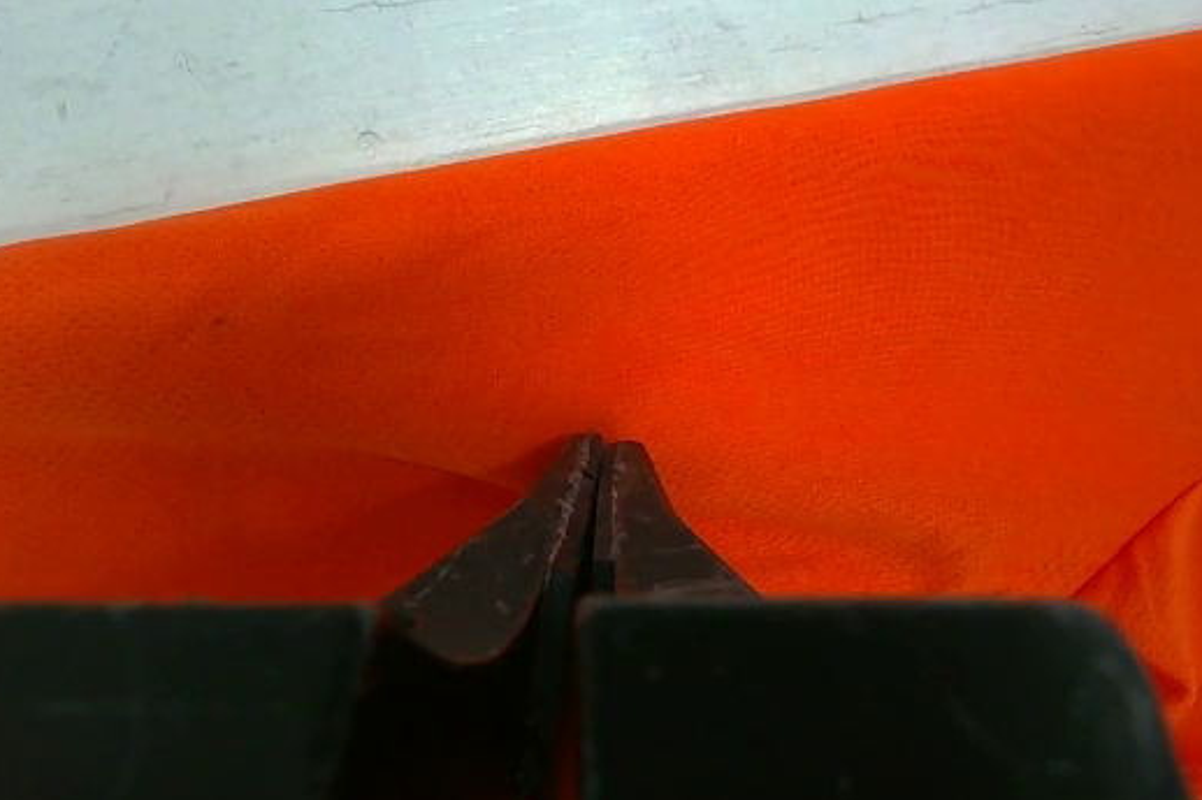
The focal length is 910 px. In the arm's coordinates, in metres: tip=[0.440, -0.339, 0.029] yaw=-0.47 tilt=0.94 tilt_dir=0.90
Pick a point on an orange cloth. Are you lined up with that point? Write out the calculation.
Orange cloth: at (1043, 325)
Spot straight below the gripper: (597, 458)
Error right in the image ~ 0.086 m
Error up in the image ~ 0.023 m
Image right, in the arm's axes = (cos(yaw), sin(yaw)) = (cos(-0.47), sin(-0.47)) = (0.892, -0.453)
Image up, in the arm's axes = (-sin(yaw), cos(yaw)) = (0.453, 0.892)
Move = error right * image right + error up * image up = 0.086 * (0.892, -0.453) + 0.023 * (0.453, 0.892) = (0.087, -0.018) m
Target = tip + move = (0.440, -0.339) + (0.087, -0.018) = (0.527, -0.357) m
Length of the move = sqrt(0.087**2 + (-0.018)**2) = 0.089 m
Lined up (within 0.02 m)? 0.089 >= 0.02, so no
